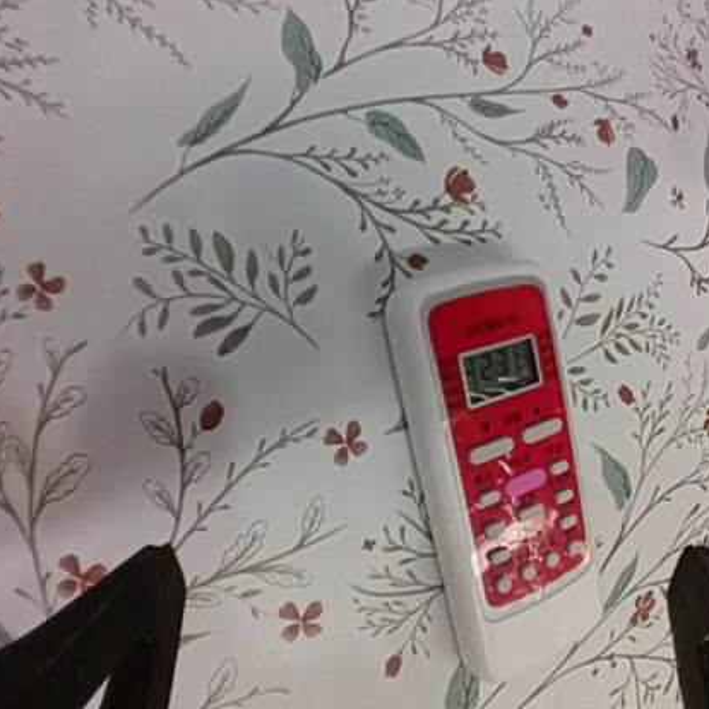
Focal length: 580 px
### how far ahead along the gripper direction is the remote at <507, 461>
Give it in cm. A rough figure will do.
7 centimeters

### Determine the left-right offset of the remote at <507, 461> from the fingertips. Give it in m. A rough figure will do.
right: 0.02 meters

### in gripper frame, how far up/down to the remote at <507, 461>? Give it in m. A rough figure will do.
down: 0.03 meters

